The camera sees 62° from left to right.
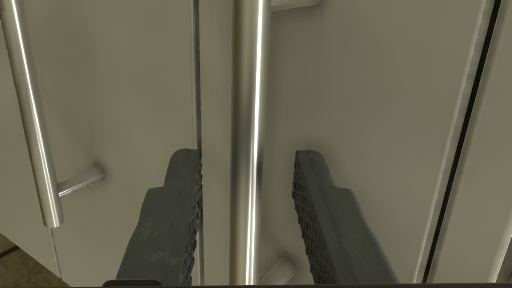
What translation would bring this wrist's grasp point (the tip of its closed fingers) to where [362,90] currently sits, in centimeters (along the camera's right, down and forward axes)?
(4.3, -3.1, -0.6)

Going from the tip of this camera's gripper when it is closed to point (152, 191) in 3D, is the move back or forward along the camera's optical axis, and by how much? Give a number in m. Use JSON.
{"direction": "back", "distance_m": 0.036}

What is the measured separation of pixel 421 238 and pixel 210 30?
0.409 feet

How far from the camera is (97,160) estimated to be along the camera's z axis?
28.5 cm

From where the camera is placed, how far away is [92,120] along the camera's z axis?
0.273 metres

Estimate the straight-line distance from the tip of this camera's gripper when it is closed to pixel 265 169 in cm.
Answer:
3.6

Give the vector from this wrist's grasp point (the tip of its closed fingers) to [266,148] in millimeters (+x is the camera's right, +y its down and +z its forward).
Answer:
(8, -9, 30)

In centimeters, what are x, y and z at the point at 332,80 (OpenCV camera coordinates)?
(2.9, -2.4, 16.3)

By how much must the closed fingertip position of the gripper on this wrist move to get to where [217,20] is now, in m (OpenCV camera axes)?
(-0.014, -0.065, 0.023)

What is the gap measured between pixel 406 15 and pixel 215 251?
0.533 ft

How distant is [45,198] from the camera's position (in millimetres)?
253

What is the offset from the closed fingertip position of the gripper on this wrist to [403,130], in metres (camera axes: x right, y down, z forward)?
(0.057, -0.016, -0.011)

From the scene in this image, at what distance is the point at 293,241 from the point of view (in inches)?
7.99

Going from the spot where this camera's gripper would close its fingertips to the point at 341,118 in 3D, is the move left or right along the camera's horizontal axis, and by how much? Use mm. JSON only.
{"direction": "right", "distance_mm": 37}

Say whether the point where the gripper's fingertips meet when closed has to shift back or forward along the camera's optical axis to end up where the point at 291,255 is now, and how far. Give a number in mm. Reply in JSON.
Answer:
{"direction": "forward", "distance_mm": 43}

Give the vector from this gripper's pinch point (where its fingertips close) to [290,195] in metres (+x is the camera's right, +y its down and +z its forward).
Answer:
(0.019, 0.013, 0.031)

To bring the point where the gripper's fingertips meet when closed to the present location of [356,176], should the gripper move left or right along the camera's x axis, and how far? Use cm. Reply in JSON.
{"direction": "right", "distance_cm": 4.4}

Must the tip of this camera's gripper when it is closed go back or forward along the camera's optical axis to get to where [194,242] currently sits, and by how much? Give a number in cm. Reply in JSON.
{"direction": "back", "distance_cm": 3.4}

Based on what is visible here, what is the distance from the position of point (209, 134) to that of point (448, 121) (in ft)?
0.371

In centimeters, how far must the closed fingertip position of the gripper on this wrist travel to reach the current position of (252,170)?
1.7
